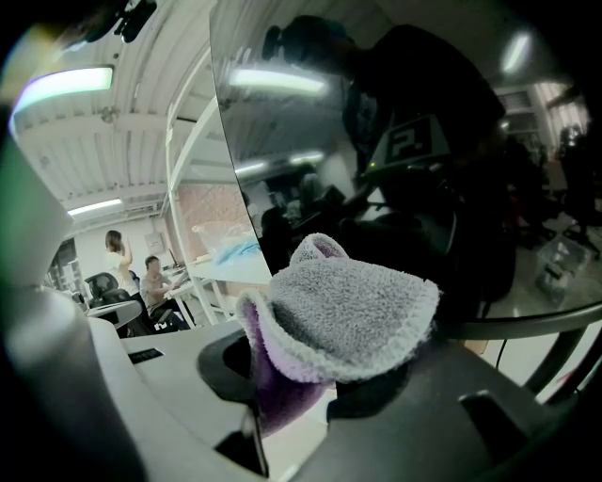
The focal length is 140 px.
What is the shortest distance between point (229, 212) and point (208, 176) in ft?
2.832

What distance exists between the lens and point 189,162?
1.361 ft

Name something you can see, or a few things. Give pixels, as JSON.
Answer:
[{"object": "grey cloth", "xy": [343, 306]}]

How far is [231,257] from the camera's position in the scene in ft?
1.032

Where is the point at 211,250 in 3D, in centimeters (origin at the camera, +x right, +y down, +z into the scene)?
(-25.9, 2.4, 34.8)

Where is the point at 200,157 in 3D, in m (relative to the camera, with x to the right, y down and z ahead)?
(-0.407, -0.329, 0.430)

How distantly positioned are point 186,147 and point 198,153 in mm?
49

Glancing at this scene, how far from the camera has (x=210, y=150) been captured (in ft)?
1.365

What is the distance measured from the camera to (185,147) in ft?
1.163

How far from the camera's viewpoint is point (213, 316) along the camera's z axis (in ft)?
2.098

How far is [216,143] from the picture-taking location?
399 mm

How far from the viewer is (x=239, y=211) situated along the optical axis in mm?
1318

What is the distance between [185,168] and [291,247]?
25.58 inches

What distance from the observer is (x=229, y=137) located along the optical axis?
0.402 feet
